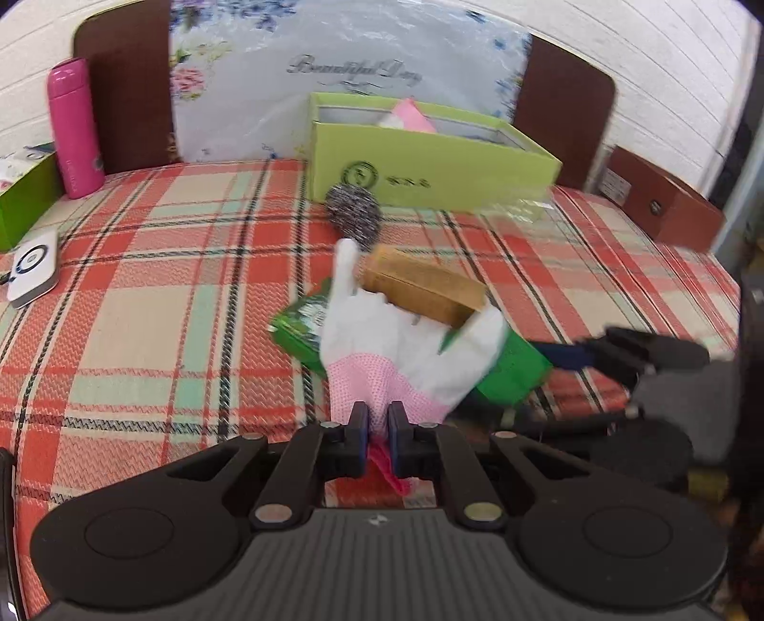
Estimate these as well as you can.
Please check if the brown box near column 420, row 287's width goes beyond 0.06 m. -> no
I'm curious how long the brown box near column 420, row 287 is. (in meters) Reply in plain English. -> 0.077 m, roughly.
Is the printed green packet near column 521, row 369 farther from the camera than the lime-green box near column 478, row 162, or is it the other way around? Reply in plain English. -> Probably the lime-green box.
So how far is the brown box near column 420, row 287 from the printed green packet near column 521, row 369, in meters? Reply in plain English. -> ~0.082 m
